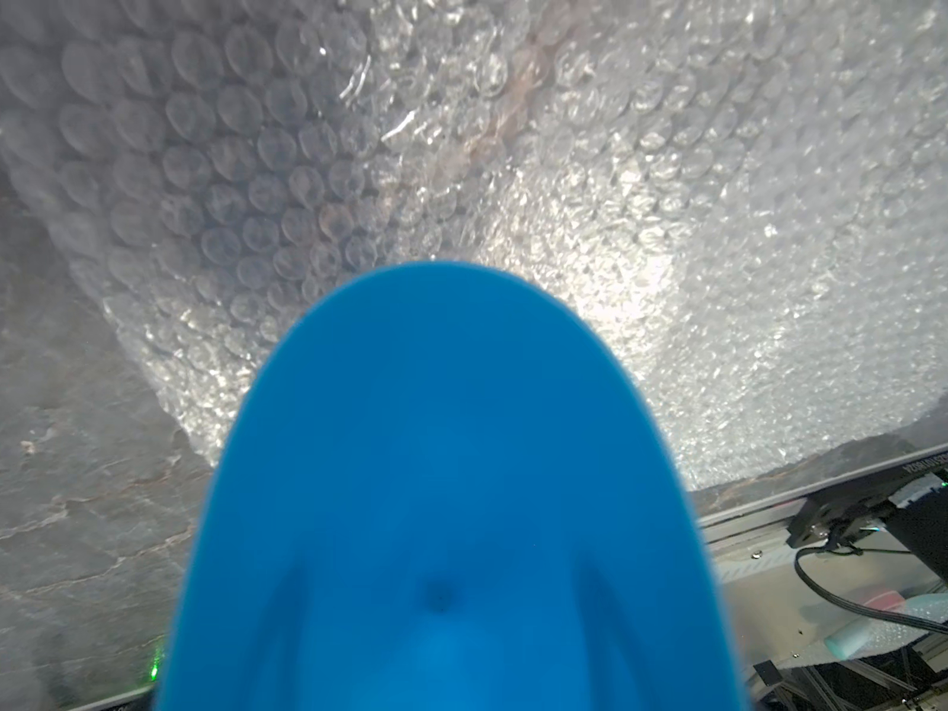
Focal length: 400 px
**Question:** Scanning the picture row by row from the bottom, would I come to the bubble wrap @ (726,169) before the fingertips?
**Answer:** no

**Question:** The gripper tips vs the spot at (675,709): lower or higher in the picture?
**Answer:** higher

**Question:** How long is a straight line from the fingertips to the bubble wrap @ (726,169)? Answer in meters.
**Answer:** 0.150 m

